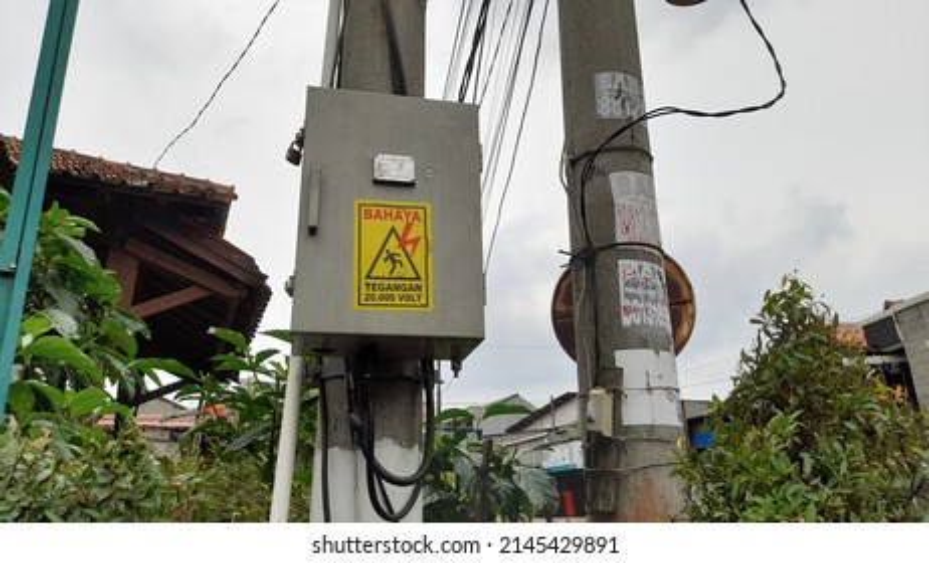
- Tell me which of the round sign on pole at (x=674, y=298) and the metal electrical box at (x=389, y=228) is more distant from the lens.
[A] the round sign on pole
[B] the metal electrical box
- [A] the round sign on pole
- Can you tell how much farther the camera is from the spot at pixel (x=461, y=141) than from the spot at pixel (x=925, y=473)?
[A] 1.72 m
[B] 0.82 m
[C] 0.39 m
- [C] 0.39 m
- depth of the yellow warning sign at (x=393, y=256)
[A] 1.48 m
[B] 3.68 m
[C] 2.33 m
[D] 5.80 m
- [C] 2.33 m
- How far does the spot at pixel (x=895, y=417) lie from the point of view of this shot?
[A] 2.21 m
[B] 3.13 m
- [A] 2.21 m
- I'm checking: the spot at pixel (x=358, y=129) further than 5 m from the camera?
[A] No
[B] Yes
- [A] No
- How long would a straight line from the metal electrical box at (x=389, y=228) to the round sign on pole at (x=674, y=298) be?
[A] 0.92 m
[B] 0.54 m
[C] 1.58 m
- [C] 1.58 m
